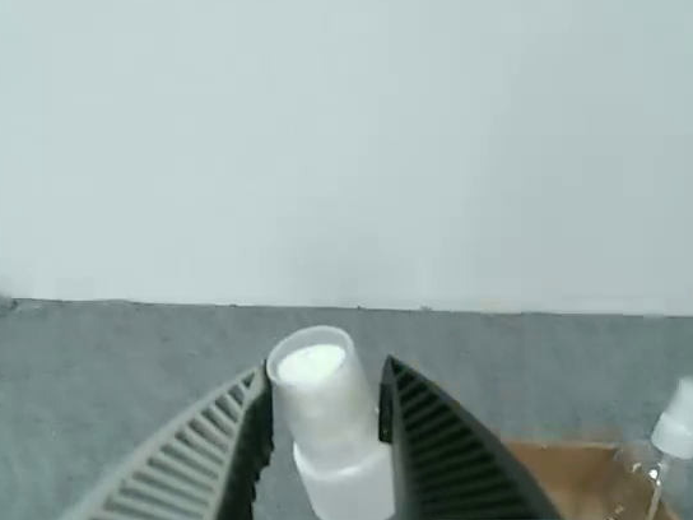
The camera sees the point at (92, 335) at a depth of 18 in.
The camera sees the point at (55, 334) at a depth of 18 in.
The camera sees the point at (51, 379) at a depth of 16 in.
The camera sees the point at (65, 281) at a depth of 21 in.
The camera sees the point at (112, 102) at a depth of 17 in.
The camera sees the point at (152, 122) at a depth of 18 in.
